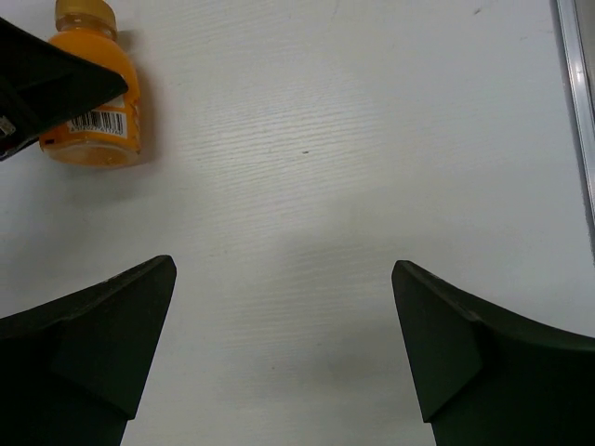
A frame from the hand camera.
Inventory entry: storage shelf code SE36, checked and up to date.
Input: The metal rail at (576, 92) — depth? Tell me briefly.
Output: It's roughly 26.2 centimetres from the lens.
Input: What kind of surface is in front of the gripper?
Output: It is a plain, pale surface with a faint grain, like a tabletop.
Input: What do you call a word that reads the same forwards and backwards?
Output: A palindrome
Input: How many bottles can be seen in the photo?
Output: Just one.
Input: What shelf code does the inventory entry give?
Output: The inventory entry gives the shelf code SE36.
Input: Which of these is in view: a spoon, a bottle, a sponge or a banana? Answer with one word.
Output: Bottle
